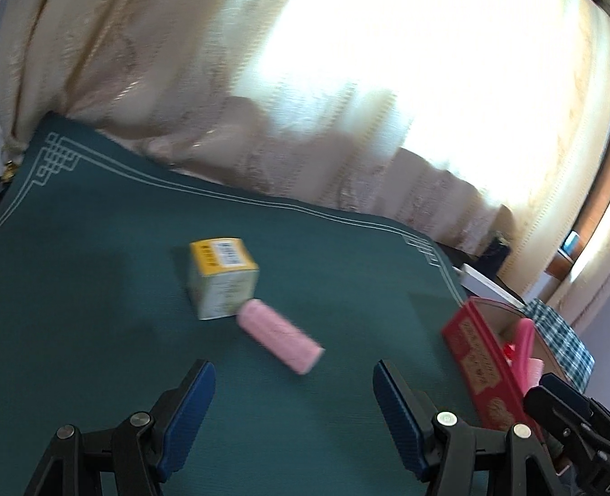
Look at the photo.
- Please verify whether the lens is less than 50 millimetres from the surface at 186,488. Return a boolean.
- false
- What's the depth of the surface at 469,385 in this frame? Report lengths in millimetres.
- ~246 millimetres
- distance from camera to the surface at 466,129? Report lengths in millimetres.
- ~447 millimetres
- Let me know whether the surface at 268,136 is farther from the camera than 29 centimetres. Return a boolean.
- true
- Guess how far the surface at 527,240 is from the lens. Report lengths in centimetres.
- ~52.6 centimetres
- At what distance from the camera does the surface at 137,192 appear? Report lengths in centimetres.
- ~35.7 centimetres
